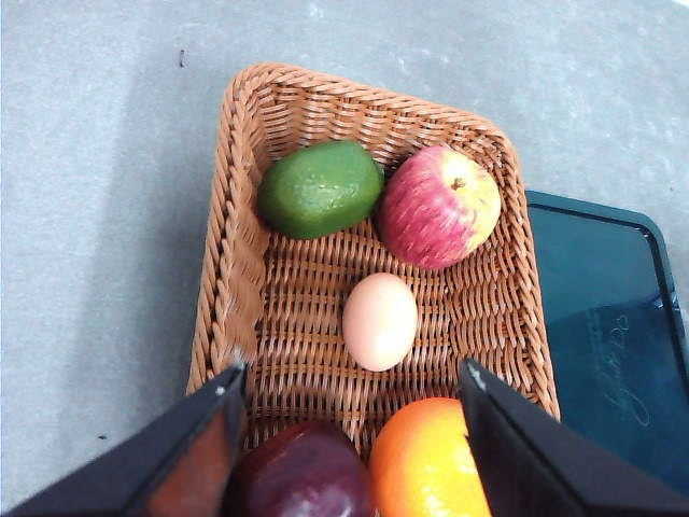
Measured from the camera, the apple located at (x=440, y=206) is 279 mm away.
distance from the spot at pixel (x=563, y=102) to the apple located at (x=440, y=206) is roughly 283 mm
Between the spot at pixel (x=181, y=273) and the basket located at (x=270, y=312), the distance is 59 mm.
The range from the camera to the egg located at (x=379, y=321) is 276 mm.
